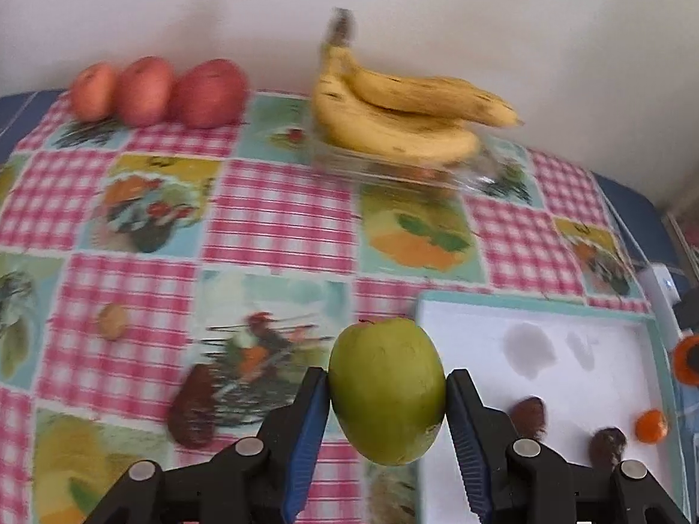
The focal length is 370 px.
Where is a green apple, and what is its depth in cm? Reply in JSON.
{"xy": [386, 390], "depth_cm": 9.9}
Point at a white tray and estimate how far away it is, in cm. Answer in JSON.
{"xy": [611, 338], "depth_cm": 33.6}
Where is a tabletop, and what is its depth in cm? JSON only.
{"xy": [281, 224], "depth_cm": 29.6}
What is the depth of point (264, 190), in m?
0.311
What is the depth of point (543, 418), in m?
0.244
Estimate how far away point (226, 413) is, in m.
0.217
